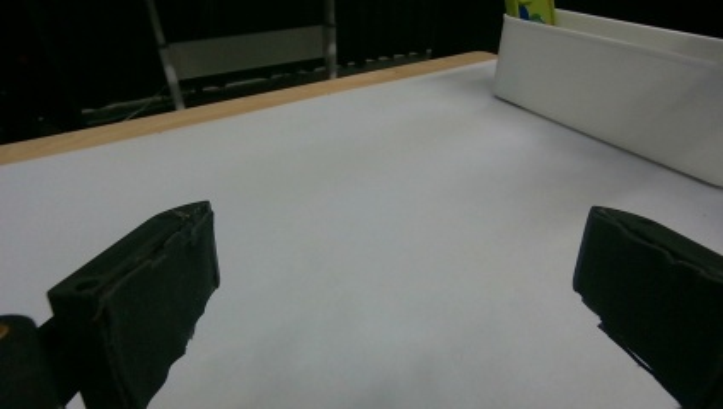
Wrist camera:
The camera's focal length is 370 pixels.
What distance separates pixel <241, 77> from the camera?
212.1 centimeters

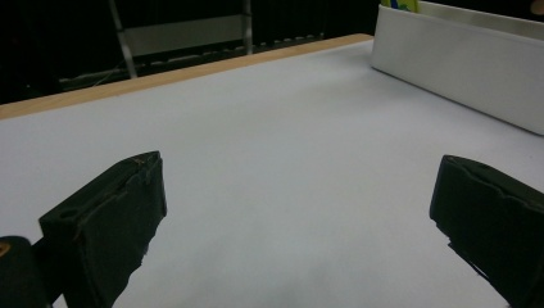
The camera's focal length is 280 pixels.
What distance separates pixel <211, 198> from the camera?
23.3 centimeters

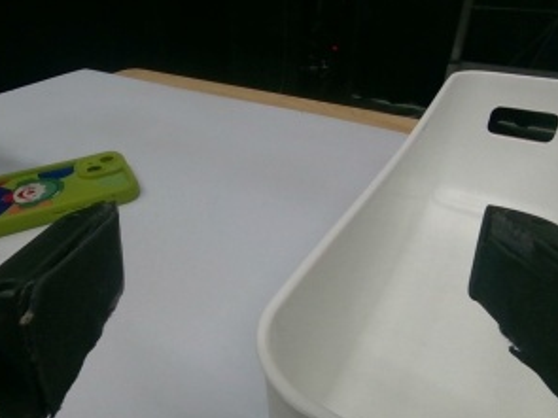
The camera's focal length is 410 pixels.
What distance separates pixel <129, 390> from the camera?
18.8 centimeters

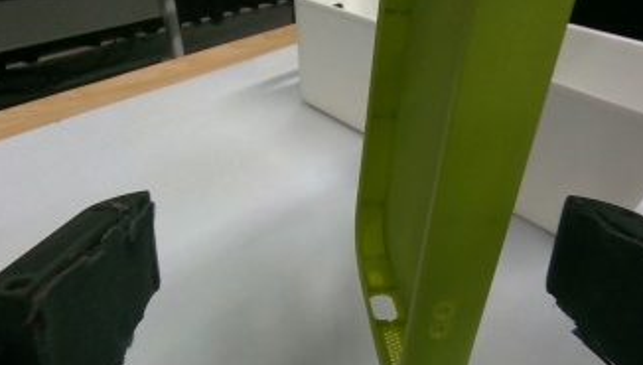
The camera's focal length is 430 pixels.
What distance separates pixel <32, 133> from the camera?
34.4 centimeters

